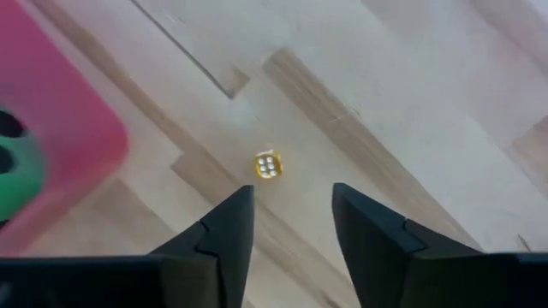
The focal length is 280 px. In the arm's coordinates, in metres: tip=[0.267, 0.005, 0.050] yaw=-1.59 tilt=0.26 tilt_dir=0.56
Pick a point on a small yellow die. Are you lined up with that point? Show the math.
Small yellow die: at (269, 168)
Spot straight below the gripper: (304, 170)
Gap right in the image ≈ -0.020 m
Gap up in the image ≈ 0.002 m
Image right, in the arm's axes = (cos(yaw), sin(yaw)) = (cos(-1.59), sin(-1.59)) = (-0.019, -1.000)
Image up, in the arm's axes = (-sin(yaw), cos(yaw)) = (1.000, -0.019)
Move = gap right × image right + gap up × image up = -0.020 × (-0.019, -1.000) + 0.002 × (1.000, -0.019) = (0.002, 0.020) m
Goal = tip + move = (0.267, 0.005) + (0.002, 0.020) = (0.269, 0.025) m
Distance to move = √(0.002² + 0.020²) = 0.02010 m
Lined up (within 0.02 m)? 0.02010 ≥ 0.02, so no
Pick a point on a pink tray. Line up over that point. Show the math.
Pink tray: at (48, 95)
Spot straight below the gripper: (304, 170)
Gap right in the image ≈ -0.160 m
Gap up in the image ≈ 0.045 m
Image right, in the arm's axes = (cos(yaw), sin(yaw)) = (cos(-1.59), sin(-1.59)) = (-0.019, -1.000)
Image up, in the arm's axes = (-sin(yaw), cos(yaw)) = (1.000, -0.019)
Move = gap right × image right + gap up × image up = -0.160 × (-0.019, -1.000) + 0.045 × (1.000, -0.019) = (0.048, 0.159) m
Goal = tip + move = (0.267, 0.005) + (0.048, 0.159) = (0.315, 0.164) m
Distance to move = √(0.048² + 0.159²) = 0.166 m
Lined up before moving (within 0.02 m)? 0.166 ≥ 0.02, so no
